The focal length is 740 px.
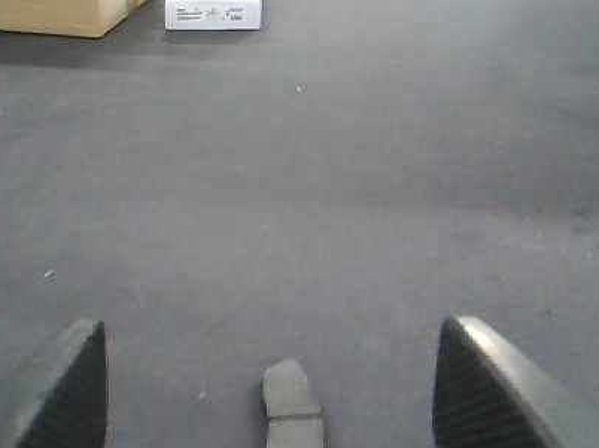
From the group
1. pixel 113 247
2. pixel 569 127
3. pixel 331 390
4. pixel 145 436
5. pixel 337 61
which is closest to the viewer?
pixel 145 436

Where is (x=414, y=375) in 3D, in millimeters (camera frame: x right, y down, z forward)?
(74, 98, 485)

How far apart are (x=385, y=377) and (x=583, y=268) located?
206 millimetres

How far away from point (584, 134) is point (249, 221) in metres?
0.387

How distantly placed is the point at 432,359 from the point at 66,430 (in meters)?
0.422

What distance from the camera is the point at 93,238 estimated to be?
0.608m

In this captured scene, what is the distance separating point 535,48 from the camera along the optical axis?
1014 millimetres

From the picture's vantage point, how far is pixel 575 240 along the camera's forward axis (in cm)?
62.2

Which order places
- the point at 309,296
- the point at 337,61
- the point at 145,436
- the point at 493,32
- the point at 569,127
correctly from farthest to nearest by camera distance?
1. the point at 493,32
2. the point at 337,61
3. the point at 569,127
4. the point at 309,296
5. the point at 145,436

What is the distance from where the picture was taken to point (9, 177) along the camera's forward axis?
27.17 inches

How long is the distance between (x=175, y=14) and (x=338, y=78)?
0.954ft

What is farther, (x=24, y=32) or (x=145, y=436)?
(x=24, y=32)

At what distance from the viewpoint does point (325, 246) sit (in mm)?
606

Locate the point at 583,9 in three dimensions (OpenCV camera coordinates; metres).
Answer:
(0.439, -0.334, 1.149)

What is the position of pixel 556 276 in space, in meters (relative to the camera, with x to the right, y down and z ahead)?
(0.197, 0.040, 0.580)

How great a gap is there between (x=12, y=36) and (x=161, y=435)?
78.0 centimetres

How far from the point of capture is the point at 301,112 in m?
0.829

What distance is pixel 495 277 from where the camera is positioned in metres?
0.576

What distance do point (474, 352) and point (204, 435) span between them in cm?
36.1

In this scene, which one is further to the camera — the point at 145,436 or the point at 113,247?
the point at 113,247

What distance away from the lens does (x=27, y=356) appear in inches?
19.32

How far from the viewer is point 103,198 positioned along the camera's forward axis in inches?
26.08

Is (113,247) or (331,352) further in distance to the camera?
(113,247)
